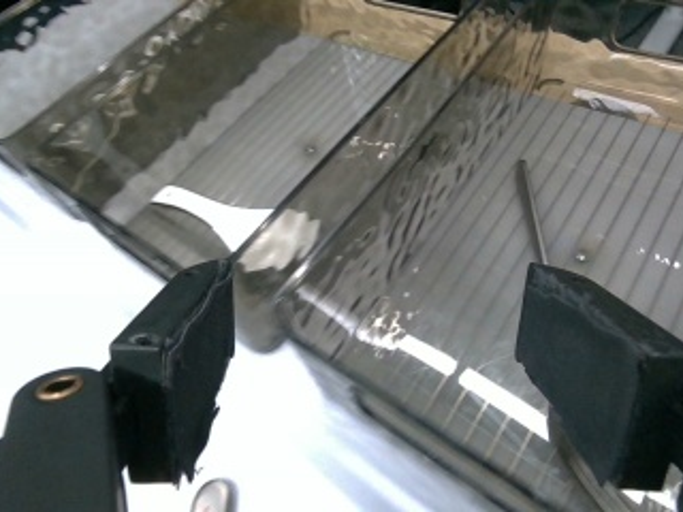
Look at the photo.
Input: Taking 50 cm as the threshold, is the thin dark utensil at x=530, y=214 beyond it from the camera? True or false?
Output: false
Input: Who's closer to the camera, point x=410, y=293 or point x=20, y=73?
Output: point x=410, y=293
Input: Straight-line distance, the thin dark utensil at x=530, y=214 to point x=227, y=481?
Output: 20.3 cm
